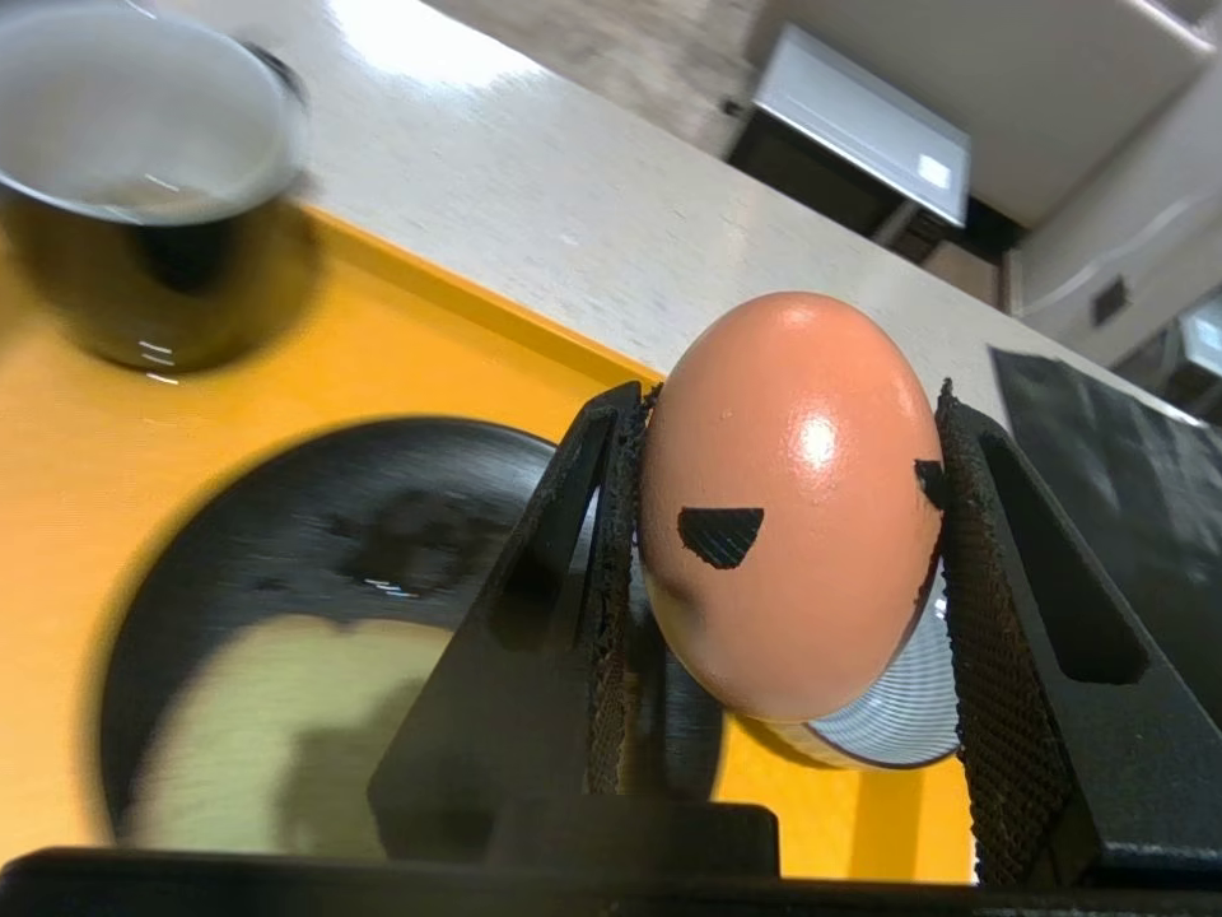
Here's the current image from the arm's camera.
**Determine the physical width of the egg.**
About 3.8 centimetres

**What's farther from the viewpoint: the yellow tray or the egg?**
The yellow tray

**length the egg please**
About 5.7 centimetres

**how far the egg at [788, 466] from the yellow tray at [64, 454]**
About 29.1 centimetres

